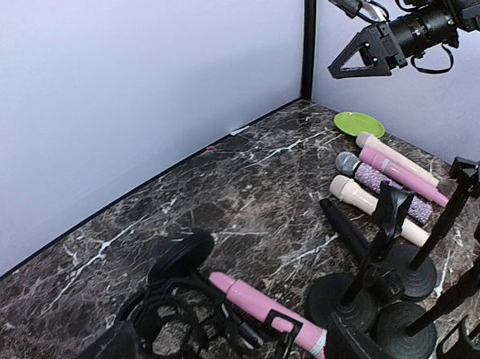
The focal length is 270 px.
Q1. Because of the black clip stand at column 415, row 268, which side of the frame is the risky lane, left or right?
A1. right

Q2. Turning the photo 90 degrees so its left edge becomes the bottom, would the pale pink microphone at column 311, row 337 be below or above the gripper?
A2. above

